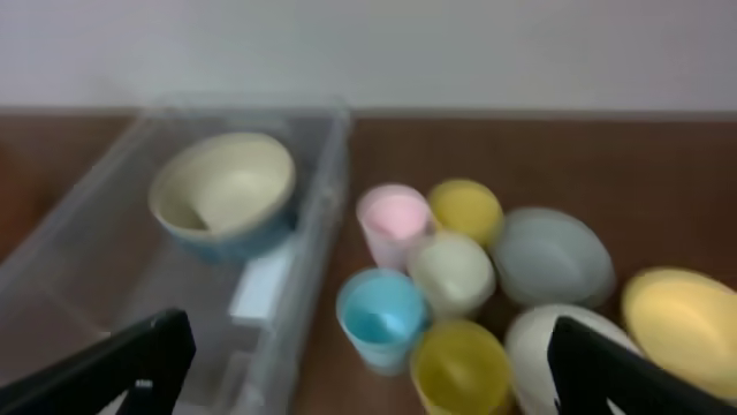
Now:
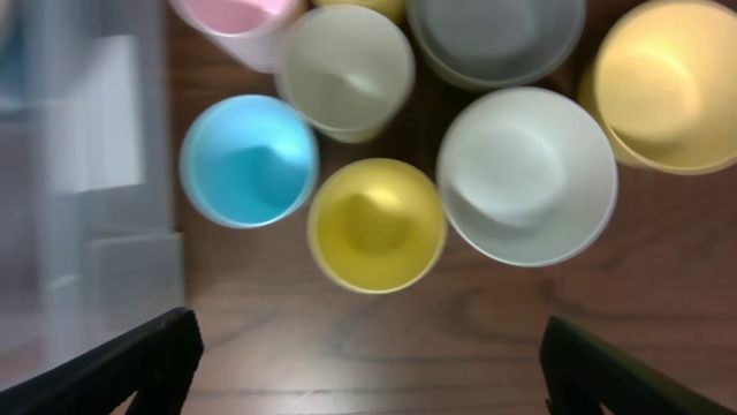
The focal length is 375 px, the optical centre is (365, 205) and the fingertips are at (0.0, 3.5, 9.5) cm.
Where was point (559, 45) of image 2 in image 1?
[592, 284]
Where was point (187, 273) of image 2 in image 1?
[295, 396]
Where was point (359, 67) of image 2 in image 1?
[455, 278]
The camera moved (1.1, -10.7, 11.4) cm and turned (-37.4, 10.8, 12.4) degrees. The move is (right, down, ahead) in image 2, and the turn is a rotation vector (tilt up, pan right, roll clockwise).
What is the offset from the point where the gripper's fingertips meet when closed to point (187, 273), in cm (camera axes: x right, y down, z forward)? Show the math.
Match in image 1: (295, 396)
Lens distortion: small
With the camera's turn undone = (295, 396) rotated by (37.4, -10.8, -12.4) degrees = (243, 157)
Parallax in y = 157 - 273 = -116 px
Pixels from centre = 157 - 205 = -48 px
Depth = (focal length * move down - pixels from centre * move ahead) / parallax = (375 * (-10.7) - (-48) * 11.4) / (-116) = (-4012.5 - (-547.2)) / (-116) = -3465.3 / (-116) = 29.9 cm
Right of the camera ≈ -14.3 cm
Down from the camera ≈ 5.4 cm
Offset = (right, down, depth) - fingertips = (-14.3, 5.4, 29.9) - (0.0, 3.5, 9.5) = (-14.3, 1.9, 20.4) cm
If I closed now, would that point be between the fingertips? no
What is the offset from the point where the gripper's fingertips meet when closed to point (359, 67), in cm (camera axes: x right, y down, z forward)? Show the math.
Match in image 1: (455, 278)
Lens distortion: small
With the camera's turn undone = (455, 278) rotated by (37.4, -10.8, -12.4) degrees = (372, 6)
Parallax in y = 6 - 67 = -61 px
Pixels from centre = 6 - 205 = -199 px
Depth = (focal length * move down - pixels from centre * move ahead) / parallax = (375 * (-10.7) - (-199) * 11.4) / (-61) = (-4012.5 - (-2268.6)) / (-61) = -1743.9 / (-61) = 28.6 cm
Right of the camera = (x - centre x) * depth / focal length = (359 - 365) * 28.6 / 375 = -0.5 cm
Down from the camera = (y - centre y) * depth / focal length = (67 - 205) * 28.6 / 375 = -10.5 cm
Offset = (right, down, depth) - fingertips = (-0.5, -10.5, 28.6) - (0.0, 3.5, 9.5) = (-0.5, -14.0, 19.1) cm
If I closed now, would that point be between the fingertips? no
